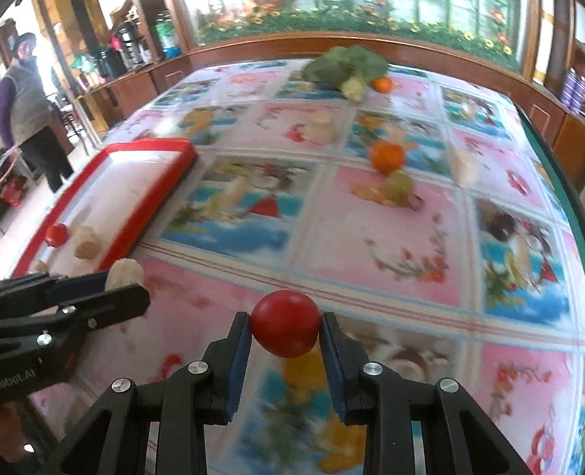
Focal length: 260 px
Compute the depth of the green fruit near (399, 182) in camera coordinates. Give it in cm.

20.7 centimetres.

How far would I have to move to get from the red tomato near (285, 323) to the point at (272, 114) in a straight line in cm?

32.2 centimetres.

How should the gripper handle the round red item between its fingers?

It should hold it gently but securely, so that it isn't squashed or dropped.

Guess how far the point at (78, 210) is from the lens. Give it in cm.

27.5 centimetres.

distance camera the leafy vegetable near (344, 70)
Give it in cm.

32.3 centimetres.

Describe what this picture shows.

A black gripper holds a round red tomato-like item over a table with a colourful patterned cloth, where other produce and a red-rimmed white container are laid out, while another black gripper holds a pale roundish item on the left.

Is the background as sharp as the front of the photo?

No, the background is softer and blurrier than the gripper in front.

